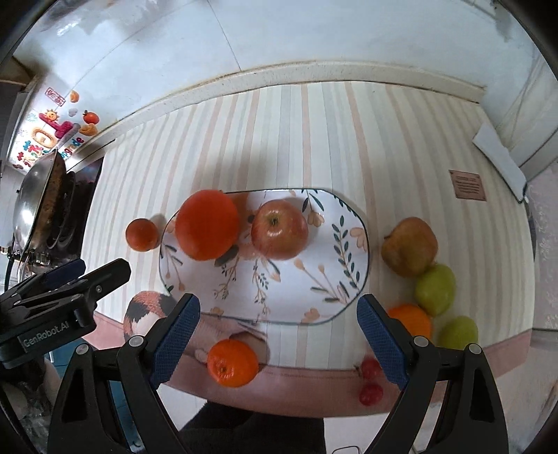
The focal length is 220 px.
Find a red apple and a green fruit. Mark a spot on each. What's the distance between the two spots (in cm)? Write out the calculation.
Red apple: pixel (279, 227), depth ≈ 21.0 cm
Green fruit: pixel (435, 290), depth ≈ 17.6 cm
Offset across the image ≈ 17.5 cm
Depth offset = 21.0 − 17.6 = 3.4 cm
Distance = √(offset across the image² + depth offset²) = √(17.5² + 3.4²) = 17.8 cm
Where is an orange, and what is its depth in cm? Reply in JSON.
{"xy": [233, 366], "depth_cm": 20.2}
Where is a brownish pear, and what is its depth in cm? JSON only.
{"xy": [409, 249], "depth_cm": 18.5}
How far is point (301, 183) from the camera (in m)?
0.287
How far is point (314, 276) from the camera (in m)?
0.246
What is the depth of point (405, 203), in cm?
25.0
